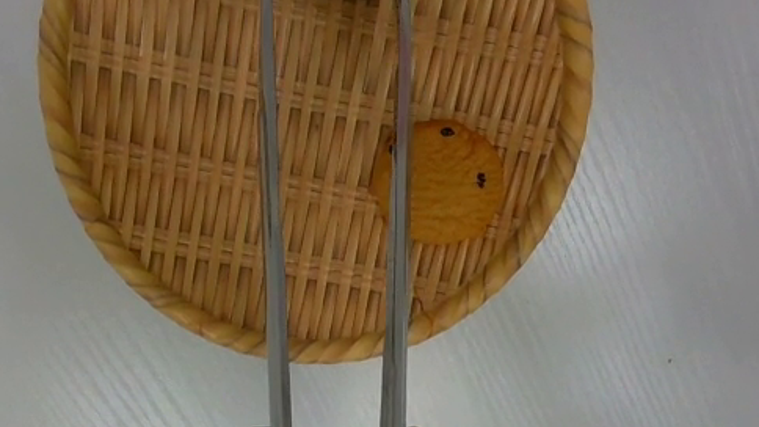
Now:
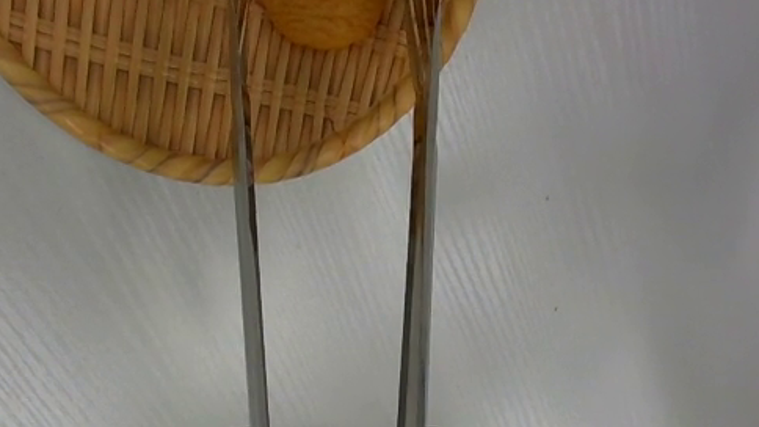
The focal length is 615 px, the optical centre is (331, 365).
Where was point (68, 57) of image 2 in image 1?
[178, 257]
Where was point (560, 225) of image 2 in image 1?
[688, 387]
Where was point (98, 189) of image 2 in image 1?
[206, 360]
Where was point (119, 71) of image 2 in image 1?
[222, 265]
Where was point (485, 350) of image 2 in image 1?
out of view
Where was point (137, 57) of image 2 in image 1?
[238, 252]
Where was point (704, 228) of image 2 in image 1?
out of view
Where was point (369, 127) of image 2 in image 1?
[458, 307]
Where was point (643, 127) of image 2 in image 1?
out of view
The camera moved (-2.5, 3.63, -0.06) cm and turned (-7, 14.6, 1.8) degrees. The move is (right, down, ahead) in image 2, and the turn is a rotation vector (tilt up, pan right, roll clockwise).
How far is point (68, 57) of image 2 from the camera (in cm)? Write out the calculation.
Match in image 1: (178, 257)
Lens distortion: small
With the camera's turn undone = (178, 257) rotated by (7, -14.6, -1.8) degrees = (-18, 169)
Shift in y = 169 − 57 = 112 px
Pixels from centre = 169 − 365 = -196 px
Depth = (focal length × move down − pixels from centre × move ahead) ÷ shift = (615 × 3.63 − (-196) × (-0.06)) ÷ 112 = (2232.45 − 11.76) ÷ 112 = 2220.69 ÷ 112 = 19.8 cm
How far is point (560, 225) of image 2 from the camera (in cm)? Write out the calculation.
Match in image 1: (688, 387)
Lens distortion: small
With the camera's turn undone = (688, 387) rotated by (7, -14.6, -1.8) degrees = (502, 305)
Shift in y = 305 − 225 = 80 px
Pixels from centre = 305 − 365 = -60 px
Depth = (focal length × move down − pixels from centre × move ahead) ÷ shift = (615 × 3.63 − (-60) × (-0.06)) ÷ 80 = (2232.45 − 3.6) ÷ 80 = 2228.85 ÷ 80 = 27.9 cm
